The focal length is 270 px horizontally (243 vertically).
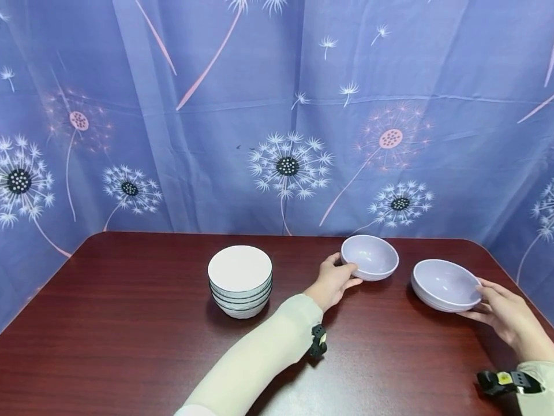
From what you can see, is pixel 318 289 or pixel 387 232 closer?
pixel 318 289

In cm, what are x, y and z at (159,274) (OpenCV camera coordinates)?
(-27.0, 16.9, 61.8)

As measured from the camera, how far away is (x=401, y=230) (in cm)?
69.7

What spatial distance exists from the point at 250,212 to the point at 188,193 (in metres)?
0.154

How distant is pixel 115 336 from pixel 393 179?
63.0 cm

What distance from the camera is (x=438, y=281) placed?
21.86 inches

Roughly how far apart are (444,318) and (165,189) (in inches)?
25.15

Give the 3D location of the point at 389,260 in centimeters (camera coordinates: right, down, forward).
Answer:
(23.5, 12.1, 58.5)

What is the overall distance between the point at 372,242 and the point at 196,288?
394mm

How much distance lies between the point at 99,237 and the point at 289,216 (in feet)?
1.666

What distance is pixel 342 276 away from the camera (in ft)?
1.603

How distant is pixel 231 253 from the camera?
0.487 metres

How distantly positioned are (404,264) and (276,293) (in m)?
0.312

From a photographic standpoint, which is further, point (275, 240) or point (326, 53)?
point (275, 240)

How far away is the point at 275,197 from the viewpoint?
635 mm

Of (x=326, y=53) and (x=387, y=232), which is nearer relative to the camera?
(x=326, y=53)

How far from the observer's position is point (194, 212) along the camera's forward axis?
670 mm

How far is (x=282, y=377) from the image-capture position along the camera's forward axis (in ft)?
1.447

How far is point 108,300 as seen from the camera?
1.766 feet

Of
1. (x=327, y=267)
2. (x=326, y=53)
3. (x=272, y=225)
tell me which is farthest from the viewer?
(x=272, y=225)

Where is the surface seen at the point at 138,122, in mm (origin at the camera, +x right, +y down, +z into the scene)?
(-269, -184, 521)

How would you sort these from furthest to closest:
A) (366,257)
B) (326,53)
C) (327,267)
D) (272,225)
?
1. (272,225)
2. (366,257)
3. (327,267)
4. (326,53)

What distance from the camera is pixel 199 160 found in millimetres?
575
